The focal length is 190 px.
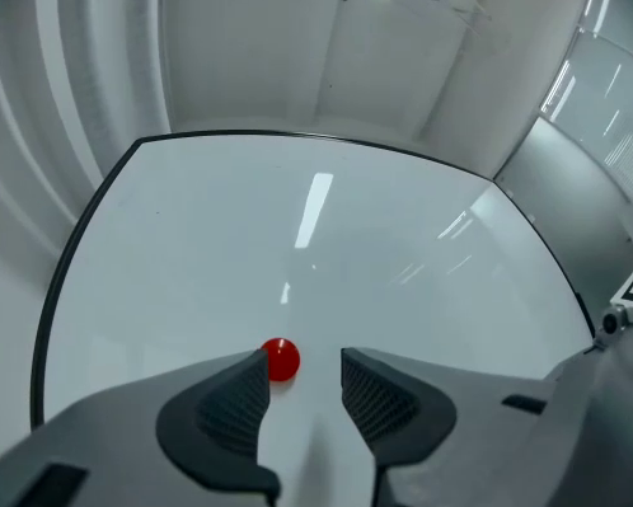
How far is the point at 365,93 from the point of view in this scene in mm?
1734

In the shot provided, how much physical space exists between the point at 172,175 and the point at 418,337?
372 mm

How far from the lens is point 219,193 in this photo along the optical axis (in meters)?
0.22

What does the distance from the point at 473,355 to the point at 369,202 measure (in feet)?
0.79

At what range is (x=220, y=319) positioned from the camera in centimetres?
14.1

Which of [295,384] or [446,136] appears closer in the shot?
[295,384]

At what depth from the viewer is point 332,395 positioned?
12.6 cm

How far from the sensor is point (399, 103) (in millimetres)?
1860

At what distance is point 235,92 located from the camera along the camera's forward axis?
4.506 feet

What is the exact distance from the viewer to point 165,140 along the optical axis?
0.28 m

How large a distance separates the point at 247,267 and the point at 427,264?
215 millimetres

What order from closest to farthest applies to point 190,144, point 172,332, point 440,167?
point 172,332, point 190,144, point 440,167

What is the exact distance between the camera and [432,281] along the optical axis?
215mm

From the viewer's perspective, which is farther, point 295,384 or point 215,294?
point 215,294

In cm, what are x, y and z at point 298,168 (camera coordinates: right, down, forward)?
(-2.9, -13.7, 29.4)

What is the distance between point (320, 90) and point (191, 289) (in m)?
2.28

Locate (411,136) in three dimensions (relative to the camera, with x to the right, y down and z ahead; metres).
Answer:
(1.263, -1.552, 2.205)

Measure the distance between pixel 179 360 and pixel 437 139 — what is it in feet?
9.39

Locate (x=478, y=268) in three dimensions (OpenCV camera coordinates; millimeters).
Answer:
(255, 23, 253)

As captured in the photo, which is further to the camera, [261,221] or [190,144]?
[190,144]

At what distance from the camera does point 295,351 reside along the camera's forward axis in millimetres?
130

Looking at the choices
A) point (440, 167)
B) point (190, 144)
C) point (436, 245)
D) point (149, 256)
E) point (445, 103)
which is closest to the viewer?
point (149, 256)

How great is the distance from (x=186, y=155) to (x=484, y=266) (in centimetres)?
52.8
